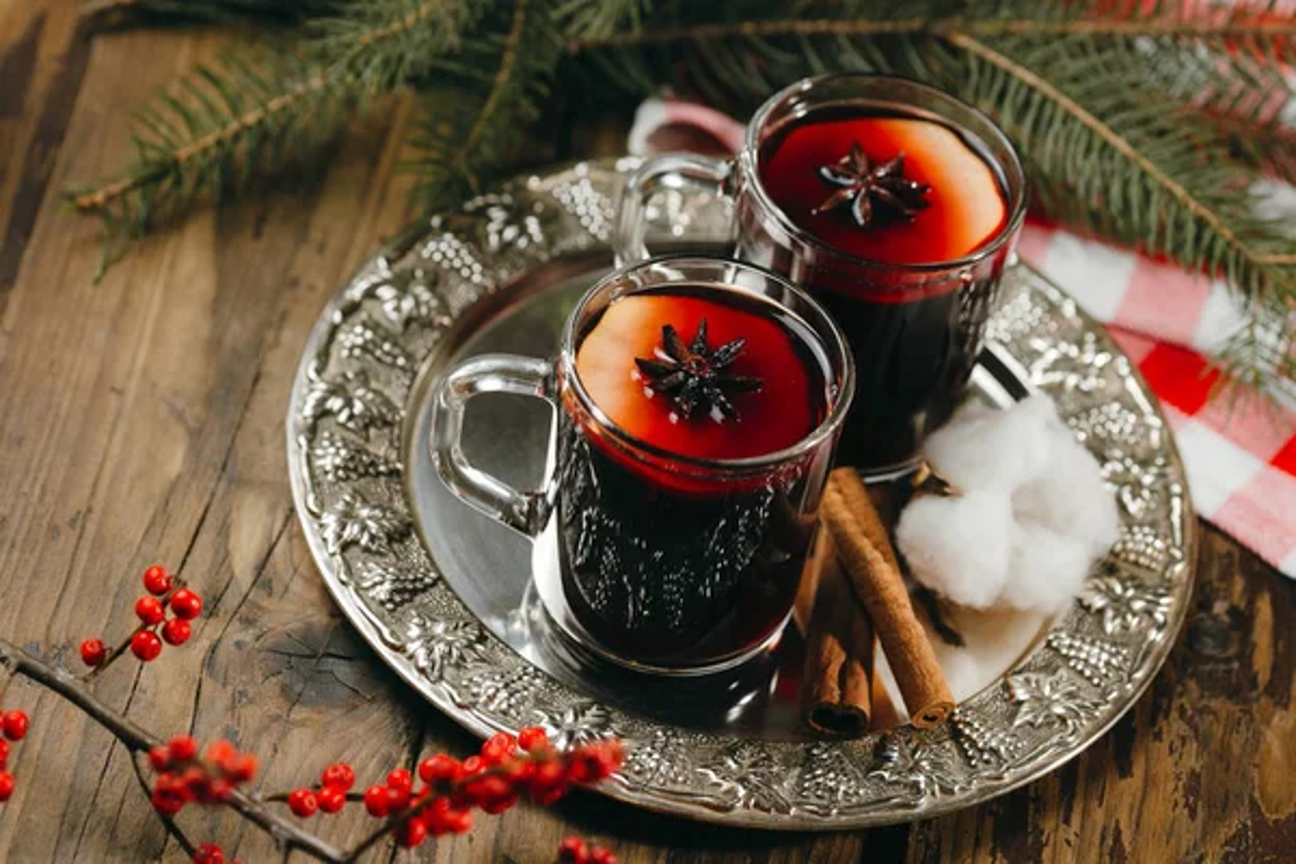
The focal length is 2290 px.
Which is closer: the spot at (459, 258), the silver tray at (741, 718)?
silver tray at (741, 718)
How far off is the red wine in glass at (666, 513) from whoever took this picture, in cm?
58.5
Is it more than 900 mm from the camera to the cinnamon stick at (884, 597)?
No
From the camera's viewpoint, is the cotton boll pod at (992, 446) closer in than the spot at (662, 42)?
Yes
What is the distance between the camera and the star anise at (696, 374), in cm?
59.1
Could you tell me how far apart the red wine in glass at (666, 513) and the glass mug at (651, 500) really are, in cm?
0.5
